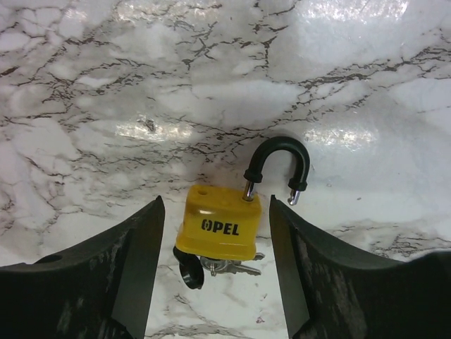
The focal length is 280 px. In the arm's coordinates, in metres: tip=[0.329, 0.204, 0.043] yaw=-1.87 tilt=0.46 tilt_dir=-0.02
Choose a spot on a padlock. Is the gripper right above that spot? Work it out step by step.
Padlock: at (218, 231)
Going straight down, the gripper lands at: (218, 201)
Gap right in the image ≈ 0.001 m
Gap up in the image ≈ -0.017 m
Image right, in the arm's axes = (cos(yaw), sin(yaw)) = (cos(-1.87), sin(-1.87)) = (-0.295, -0.956)
Image up, in the arm's axes = (-sin(yaw), cos(yaw)) = (0.956, -0.295)
Move = gap right · image right + gap up · image up = 0.001 · (-0.295, -0.956) + (-0.017) · (0.956, -0.295) = (-0.017, 0.004) m
Goal = tip + move = (0.329, 0.204) + (-0.017, 0.004) = (0.312, 0.208) m
Distance to move = √((-0.017)² + 0.004²) = 0.017 m
Lined up (within 0.02 m)? 0.017 < 0.02, so yes
